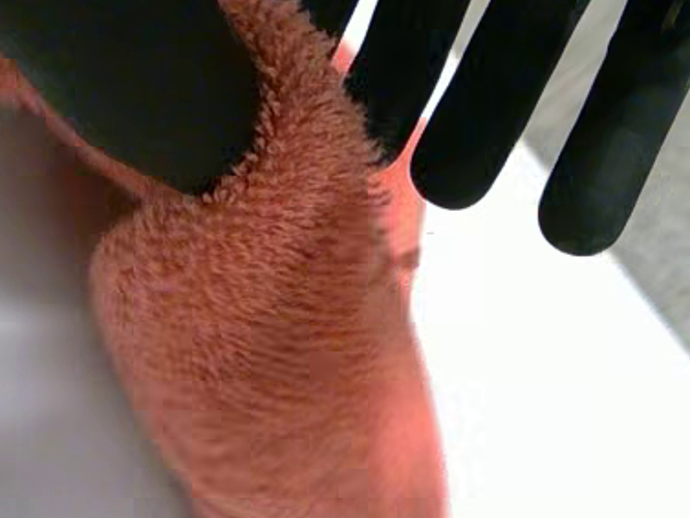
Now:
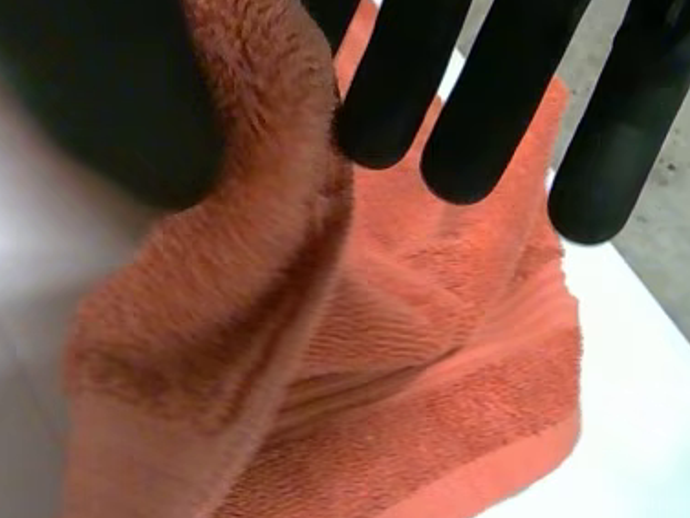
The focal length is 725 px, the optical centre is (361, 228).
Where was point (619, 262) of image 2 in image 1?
[683, 358]
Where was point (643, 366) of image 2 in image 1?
out of view
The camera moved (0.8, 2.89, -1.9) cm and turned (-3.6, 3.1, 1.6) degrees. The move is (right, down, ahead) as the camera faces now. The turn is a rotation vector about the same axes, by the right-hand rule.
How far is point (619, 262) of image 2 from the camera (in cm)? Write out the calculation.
Same point in image 1: (683, 358)
Lens distortion: small
Without the rotation = (683, 358) rotated by (3.6, -3.1, -1.6) degrees = (637, 301)
Shift in y = 301 − 262 = 39 px
Pixels from centre = 301 − 228 = 73 px
Depth = (focal length × move down − pixels from centre × move ahead) ÷ shift = (725 × 2.89 − 73 × (-1.9)) ÷ 39 = (2095.25 − (-138.7)) ÷ 39 = 2233.95 ÷ 39 = 57.3 cm
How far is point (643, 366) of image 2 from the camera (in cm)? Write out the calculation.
Same point in image 1: out of view, so can't triangulate
Depth by eye ≈ 48.1 cm
